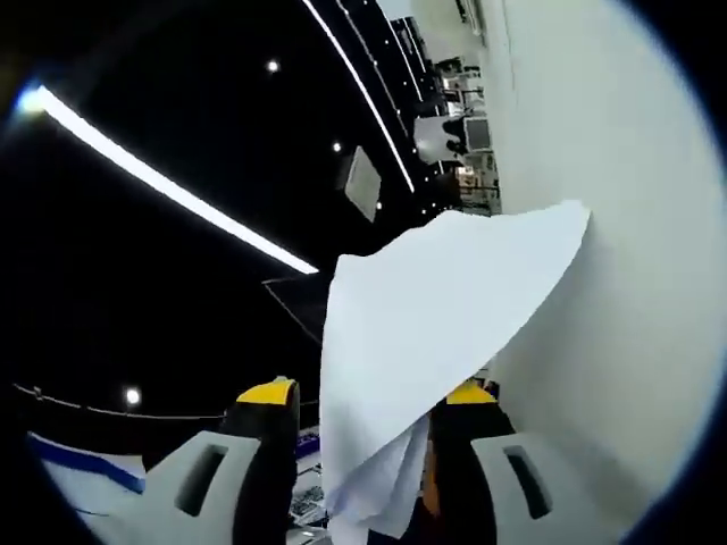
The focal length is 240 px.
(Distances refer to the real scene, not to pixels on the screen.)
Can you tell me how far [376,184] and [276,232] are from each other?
6.904 ft

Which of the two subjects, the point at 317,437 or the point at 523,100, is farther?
the point at 317,437

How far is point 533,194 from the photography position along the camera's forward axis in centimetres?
24.1

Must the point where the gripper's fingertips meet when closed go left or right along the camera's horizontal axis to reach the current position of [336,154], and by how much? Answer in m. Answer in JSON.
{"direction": "left", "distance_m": 0.423}

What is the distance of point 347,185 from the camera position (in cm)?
314.7

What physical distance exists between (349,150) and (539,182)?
3.837 m

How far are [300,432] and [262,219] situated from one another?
2575mm

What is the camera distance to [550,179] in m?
0.166

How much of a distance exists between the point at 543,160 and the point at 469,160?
11.911 feet

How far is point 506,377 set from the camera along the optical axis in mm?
340

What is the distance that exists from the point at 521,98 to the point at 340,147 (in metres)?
3.286

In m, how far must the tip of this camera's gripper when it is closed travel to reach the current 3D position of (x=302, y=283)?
0.787

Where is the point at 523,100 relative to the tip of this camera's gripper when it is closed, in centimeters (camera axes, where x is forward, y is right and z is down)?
(7.0, 19.6, -28.5)

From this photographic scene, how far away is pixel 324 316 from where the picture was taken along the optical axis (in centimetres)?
102.1

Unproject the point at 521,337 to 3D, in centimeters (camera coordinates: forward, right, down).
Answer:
(28.1, 22.4, 8.8)

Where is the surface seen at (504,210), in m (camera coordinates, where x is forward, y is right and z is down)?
(0.581, 0.398, -0.186)

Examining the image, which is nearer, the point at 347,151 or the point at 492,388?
the point at 492,388

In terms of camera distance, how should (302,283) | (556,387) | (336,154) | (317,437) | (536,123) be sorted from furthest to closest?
(336,154)
(317,437)
(302,283)
(536,123)
(556,387)

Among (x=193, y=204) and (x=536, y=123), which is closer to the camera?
(x=536, y=123)

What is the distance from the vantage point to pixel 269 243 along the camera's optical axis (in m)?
2.140

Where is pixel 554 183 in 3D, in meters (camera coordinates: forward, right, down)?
(0.154, 0.172, -0.084)

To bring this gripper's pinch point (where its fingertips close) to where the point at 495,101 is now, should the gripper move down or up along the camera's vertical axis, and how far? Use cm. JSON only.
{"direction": "up", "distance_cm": 53.8}

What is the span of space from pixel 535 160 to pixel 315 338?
118.6 cm

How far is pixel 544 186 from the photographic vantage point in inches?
7.41

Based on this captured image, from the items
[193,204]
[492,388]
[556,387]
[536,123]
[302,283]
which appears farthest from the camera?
[193,204]

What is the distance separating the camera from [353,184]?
3285 millimetres

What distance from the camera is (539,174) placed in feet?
0.670
